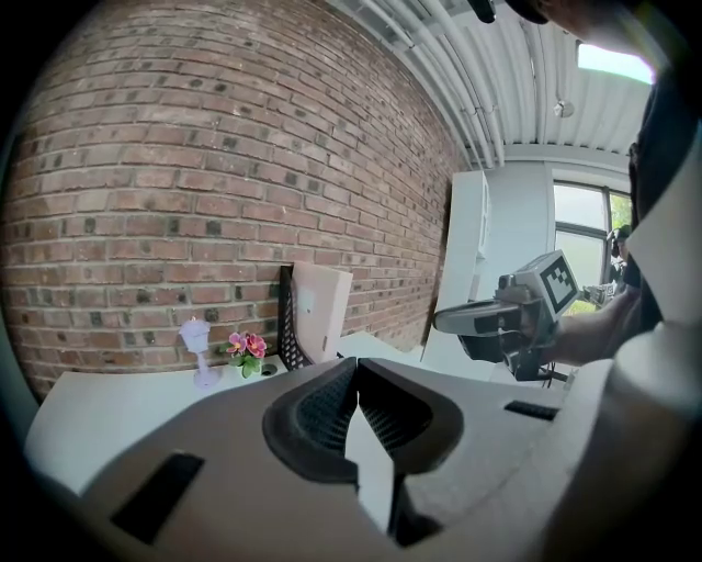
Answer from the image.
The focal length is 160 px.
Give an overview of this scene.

A wide-angle view from a gripper shows a white surface against a wall, with a few decorative items on it. On the right, a person's hand is near a device bearing a black-and-white square marker. A window lets in daylight in the background.

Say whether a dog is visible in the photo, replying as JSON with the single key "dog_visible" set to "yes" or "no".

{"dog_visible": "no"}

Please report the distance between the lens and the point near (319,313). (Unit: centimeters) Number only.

37.2

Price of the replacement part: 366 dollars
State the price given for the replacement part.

366 dollars

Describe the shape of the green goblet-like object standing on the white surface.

The goblet-like object is actually pale purple, with a cup-shaped top on a stem and a rounded base.

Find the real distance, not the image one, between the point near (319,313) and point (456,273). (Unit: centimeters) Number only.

122.0

